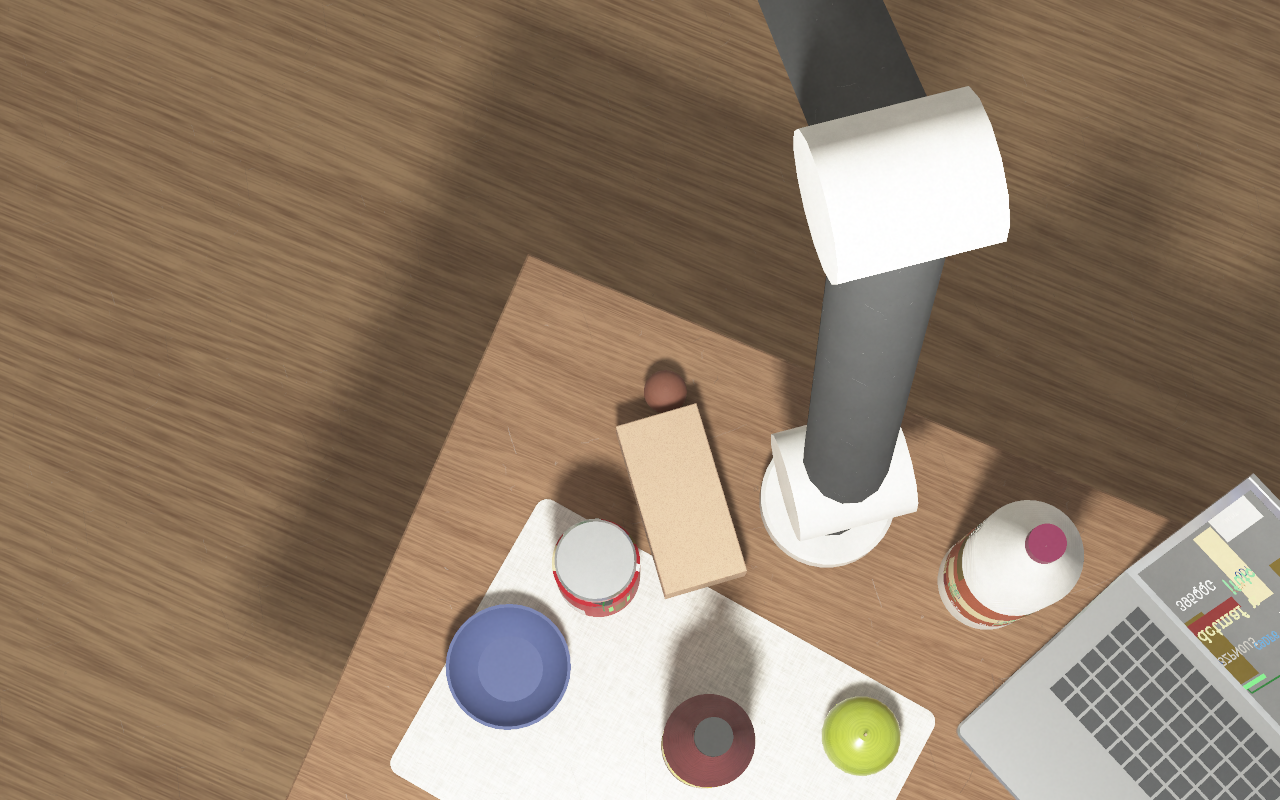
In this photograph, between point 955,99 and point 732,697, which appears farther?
point 732,697

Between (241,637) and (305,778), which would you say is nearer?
(305,778)

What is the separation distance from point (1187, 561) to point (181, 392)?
141.3 centimetres

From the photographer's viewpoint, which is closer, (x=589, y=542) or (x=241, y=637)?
(x=589, y=542)

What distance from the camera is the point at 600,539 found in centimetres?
186.9

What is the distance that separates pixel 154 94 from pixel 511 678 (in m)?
1.25

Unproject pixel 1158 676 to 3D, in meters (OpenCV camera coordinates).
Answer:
(0.468, 0.250, 1.971)

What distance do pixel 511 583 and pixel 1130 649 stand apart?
0.56 metres

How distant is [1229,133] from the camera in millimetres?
2890

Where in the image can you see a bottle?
(708, 741)

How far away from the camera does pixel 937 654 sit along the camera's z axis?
198.8 centimetres

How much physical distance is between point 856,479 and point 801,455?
80 millimetres

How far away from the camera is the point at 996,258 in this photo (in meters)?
2.86

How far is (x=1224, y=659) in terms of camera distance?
1.96 meters

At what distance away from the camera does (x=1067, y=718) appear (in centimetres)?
196.6

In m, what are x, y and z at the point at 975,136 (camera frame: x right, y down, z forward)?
(0.187, -0.147, 1.218)

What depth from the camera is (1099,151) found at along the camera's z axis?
9.468ft

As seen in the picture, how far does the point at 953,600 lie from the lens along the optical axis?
1.94m
